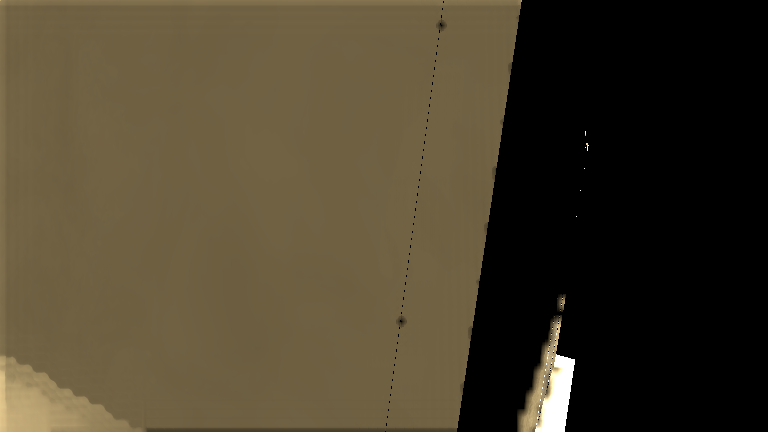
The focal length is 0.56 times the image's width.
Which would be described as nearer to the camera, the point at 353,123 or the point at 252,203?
the point at 353,123

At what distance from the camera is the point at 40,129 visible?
1.193m

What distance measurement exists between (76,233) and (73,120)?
292 mm

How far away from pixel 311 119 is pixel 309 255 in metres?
0.250

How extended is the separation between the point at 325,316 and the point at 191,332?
0.357 meters

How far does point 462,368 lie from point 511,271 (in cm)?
31.9

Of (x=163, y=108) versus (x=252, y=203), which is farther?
(x=163, y=108)

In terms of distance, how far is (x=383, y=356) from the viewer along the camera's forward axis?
2.437 feet

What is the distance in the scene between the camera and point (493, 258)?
2.419ft

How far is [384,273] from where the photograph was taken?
2.421ft

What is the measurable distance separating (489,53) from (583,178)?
3419 mm

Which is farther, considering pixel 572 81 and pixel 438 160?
pixel 572 81

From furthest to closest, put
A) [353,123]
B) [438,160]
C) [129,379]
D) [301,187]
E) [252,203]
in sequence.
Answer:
[129,379] > [252,203] > [301,187] > [353,123] > [438,160]

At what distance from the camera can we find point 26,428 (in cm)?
126.3

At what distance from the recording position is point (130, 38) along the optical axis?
3.333ft

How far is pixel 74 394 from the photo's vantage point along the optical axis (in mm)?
1152

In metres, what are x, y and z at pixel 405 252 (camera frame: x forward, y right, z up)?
(0.720, 0.036, -0.060)

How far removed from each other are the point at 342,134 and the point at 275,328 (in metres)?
0.395

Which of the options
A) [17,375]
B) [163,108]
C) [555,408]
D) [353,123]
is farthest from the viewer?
[555,408]

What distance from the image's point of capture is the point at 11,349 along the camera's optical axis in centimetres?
129.0

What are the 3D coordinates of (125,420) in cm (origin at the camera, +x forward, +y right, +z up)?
(105.9, -62.9, -49.8)

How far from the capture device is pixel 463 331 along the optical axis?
68.0 cm

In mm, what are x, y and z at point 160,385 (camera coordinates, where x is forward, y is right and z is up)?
(999, -513, -389)
